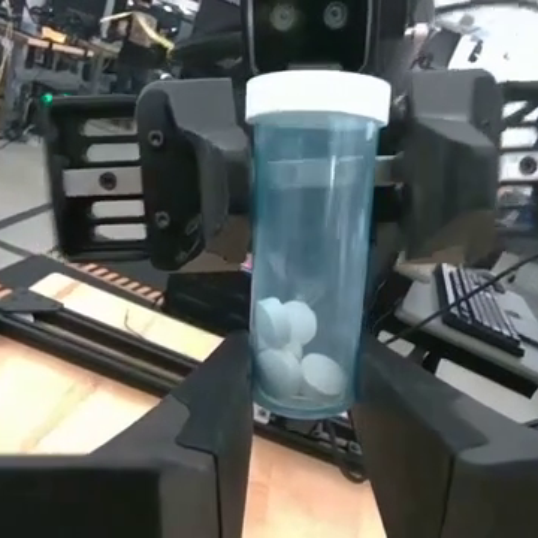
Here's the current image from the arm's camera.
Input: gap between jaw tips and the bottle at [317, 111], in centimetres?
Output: 5.4 centimeters
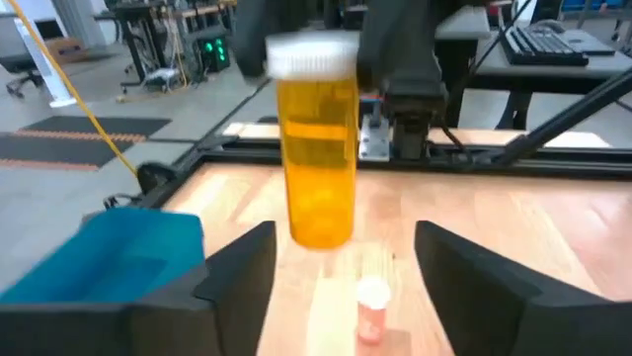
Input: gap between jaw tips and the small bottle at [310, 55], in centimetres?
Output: 6.1 centimeters
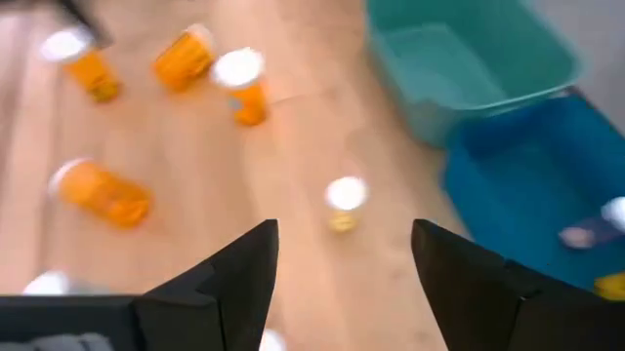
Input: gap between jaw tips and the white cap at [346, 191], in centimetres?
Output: 12.5 centimeters
